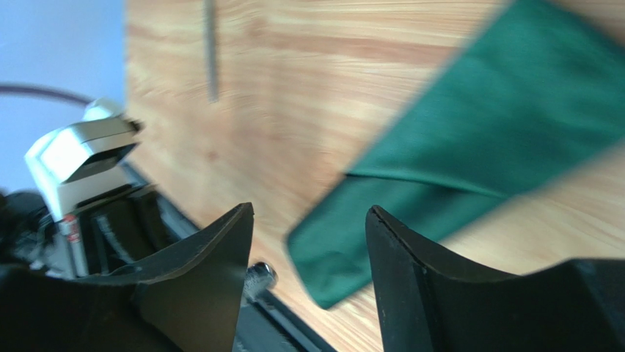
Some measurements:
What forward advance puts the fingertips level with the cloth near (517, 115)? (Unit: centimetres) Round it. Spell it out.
four centimetres
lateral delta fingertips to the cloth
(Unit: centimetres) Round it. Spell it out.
right: ten centimetres
